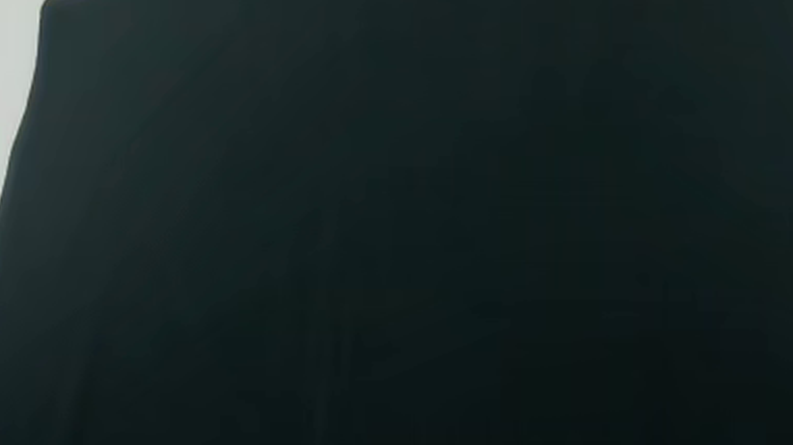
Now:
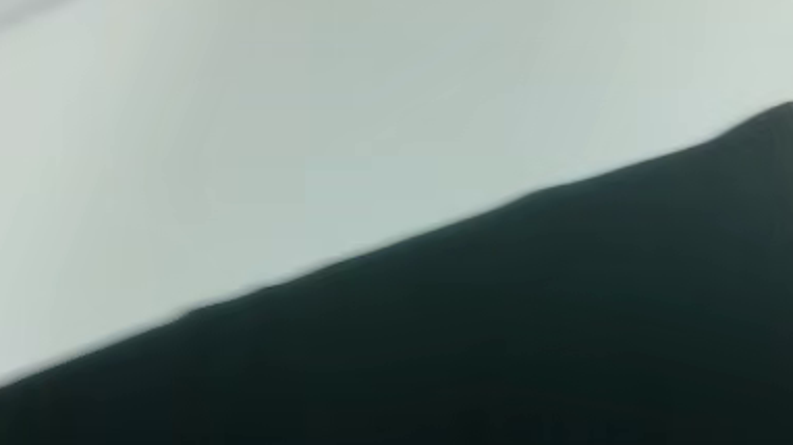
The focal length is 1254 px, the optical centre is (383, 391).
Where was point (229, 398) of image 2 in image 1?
[399, 61]
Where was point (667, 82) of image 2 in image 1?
out of view
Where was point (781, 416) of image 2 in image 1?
out of view
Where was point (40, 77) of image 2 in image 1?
out of view
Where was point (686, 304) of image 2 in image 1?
out of view
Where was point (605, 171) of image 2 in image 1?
out of view
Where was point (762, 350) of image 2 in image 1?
out of view
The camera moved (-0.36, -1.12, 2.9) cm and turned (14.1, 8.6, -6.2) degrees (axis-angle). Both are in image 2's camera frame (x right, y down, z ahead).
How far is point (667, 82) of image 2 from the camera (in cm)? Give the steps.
Match in image 1: out of view, so can't triangulate
Depth by eye ≈ 51.5 cm
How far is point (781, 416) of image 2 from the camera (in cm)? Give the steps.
Match in image 1: out of view, so can't triangulate
Depth by eye ≈ 37.3 cm
